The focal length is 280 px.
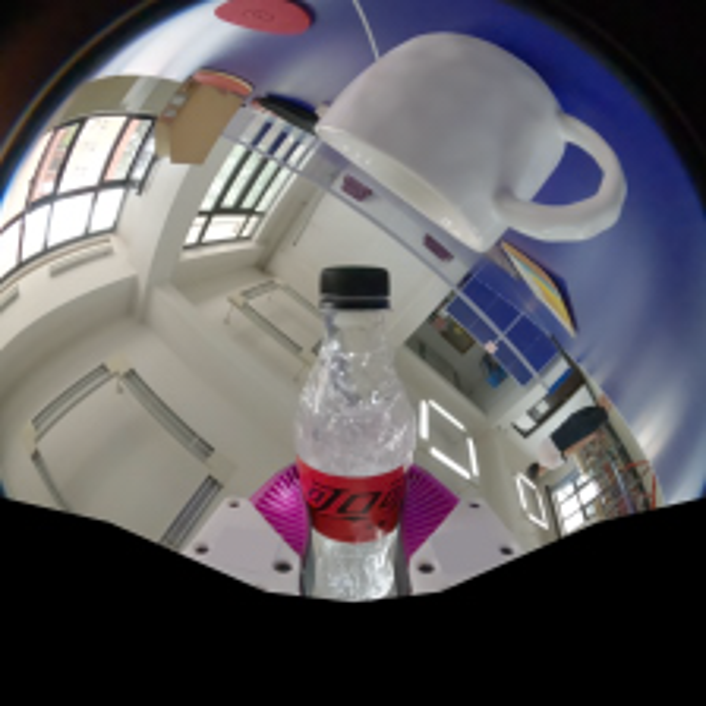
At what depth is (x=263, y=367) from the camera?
3210 mm

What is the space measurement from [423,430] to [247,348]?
3.39 metres

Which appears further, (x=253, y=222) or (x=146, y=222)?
(x=253, y=222)

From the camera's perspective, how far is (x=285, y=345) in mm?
4137

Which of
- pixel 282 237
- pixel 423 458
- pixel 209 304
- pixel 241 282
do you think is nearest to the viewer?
pixel 209 304

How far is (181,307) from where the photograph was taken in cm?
293.3

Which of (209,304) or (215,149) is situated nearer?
(215,149)

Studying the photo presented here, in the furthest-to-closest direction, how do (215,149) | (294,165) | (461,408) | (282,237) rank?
(461,408) > (282,237) > (215,149) > (294,165)

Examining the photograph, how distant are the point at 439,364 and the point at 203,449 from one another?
752.4 cm

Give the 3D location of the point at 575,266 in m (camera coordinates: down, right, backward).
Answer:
(-0.089, 0.231, -0.204)

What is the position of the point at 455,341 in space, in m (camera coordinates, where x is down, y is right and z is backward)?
(-0.323, 3.262, -8.424)

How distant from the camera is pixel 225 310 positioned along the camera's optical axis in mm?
4472

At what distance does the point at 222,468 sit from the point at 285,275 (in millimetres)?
5225

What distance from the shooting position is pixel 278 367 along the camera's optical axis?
14.145ft

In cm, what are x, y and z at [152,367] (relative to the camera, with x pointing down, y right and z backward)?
(18.6, -246.8, -272.0)

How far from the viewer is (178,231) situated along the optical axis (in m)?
2.64

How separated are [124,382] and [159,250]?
1653mm

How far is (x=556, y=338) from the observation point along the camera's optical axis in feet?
2.50

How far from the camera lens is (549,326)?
27.49 inches

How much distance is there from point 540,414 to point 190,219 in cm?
925.7

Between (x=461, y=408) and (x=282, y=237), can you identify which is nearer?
(x=282, y=237)

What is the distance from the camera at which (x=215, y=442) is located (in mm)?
2691

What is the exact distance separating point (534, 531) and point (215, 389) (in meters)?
7.36
